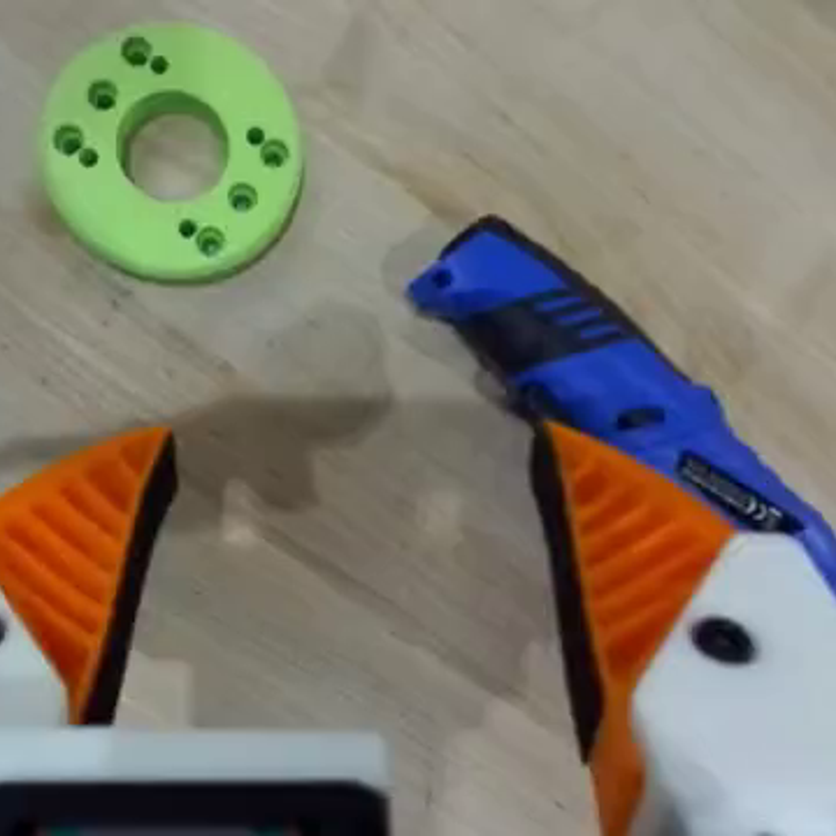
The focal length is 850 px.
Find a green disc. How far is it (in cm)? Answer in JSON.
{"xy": [168, 68], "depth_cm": 28.9}
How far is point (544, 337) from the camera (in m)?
0.291
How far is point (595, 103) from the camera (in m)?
0.332
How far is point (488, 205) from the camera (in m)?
0.325
